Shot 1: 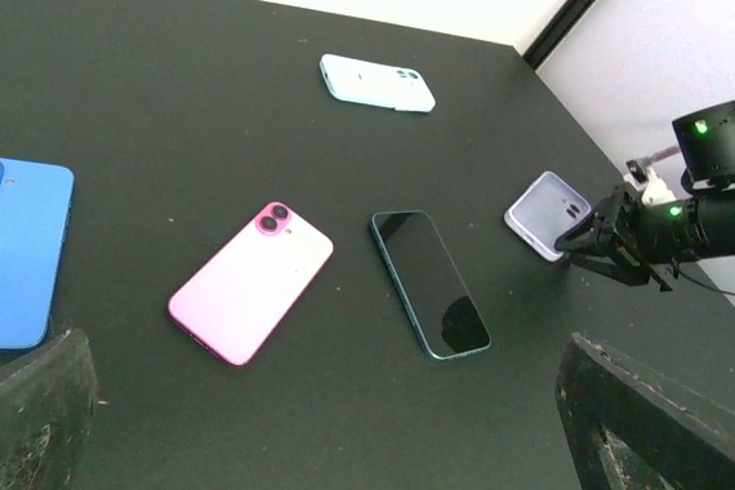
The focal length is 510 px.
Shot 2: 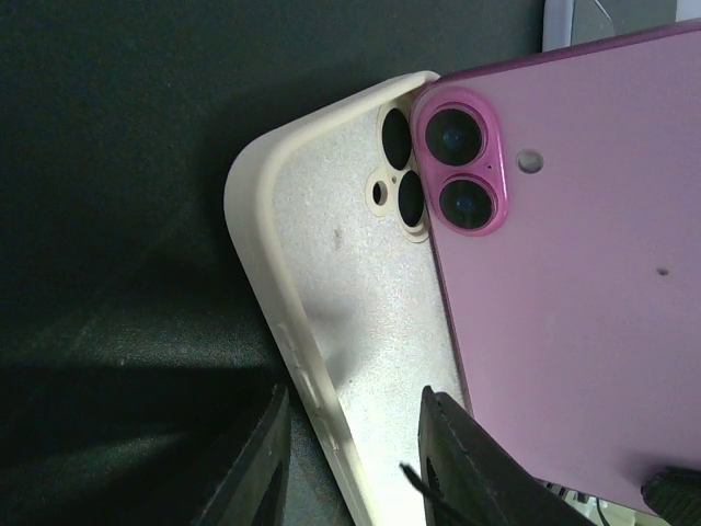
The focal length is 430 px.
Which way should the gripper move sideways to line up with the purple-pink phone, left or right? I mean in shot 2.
right

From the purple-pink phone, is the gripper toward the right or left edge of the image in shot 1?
right

